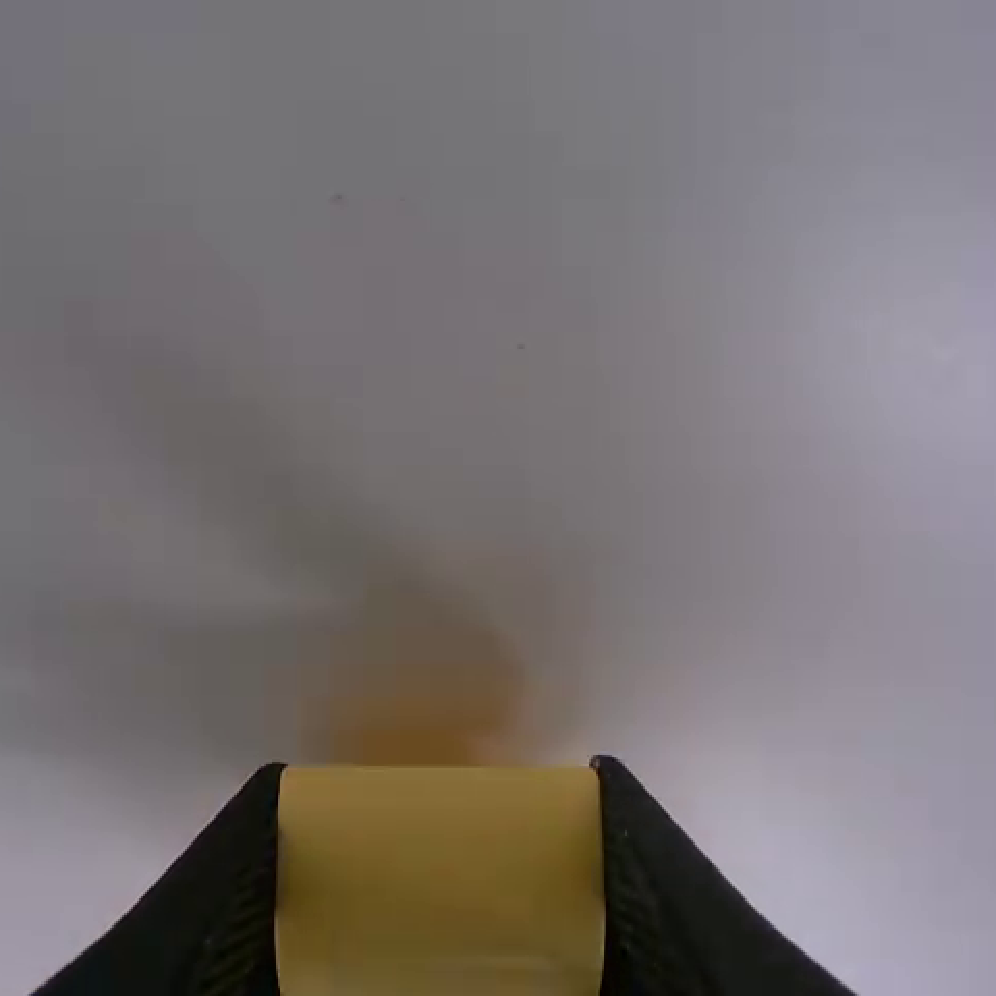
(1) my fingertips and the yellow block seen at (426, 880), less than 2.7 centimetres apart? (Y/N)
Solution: Y
